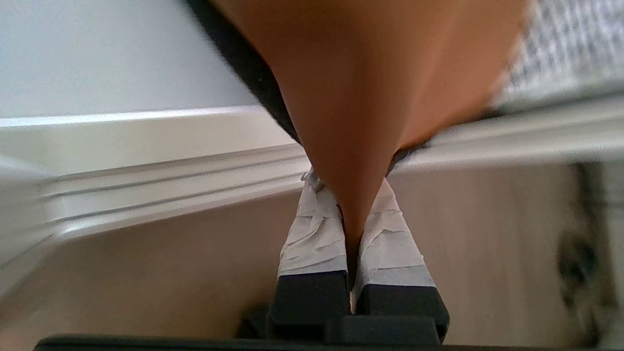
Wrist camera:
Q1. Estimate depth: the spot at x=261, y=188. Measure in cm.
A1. 69.2

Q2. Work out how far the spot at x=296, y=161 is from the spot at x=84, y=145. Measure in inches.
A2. 16.0

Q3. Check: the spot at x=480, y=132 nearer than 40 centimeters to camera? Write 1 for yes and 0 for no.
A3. 0

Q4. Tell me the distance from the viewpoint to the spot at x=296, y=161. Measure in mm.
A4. 741

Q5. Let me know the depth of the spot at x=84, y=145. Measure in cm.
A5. 51.2

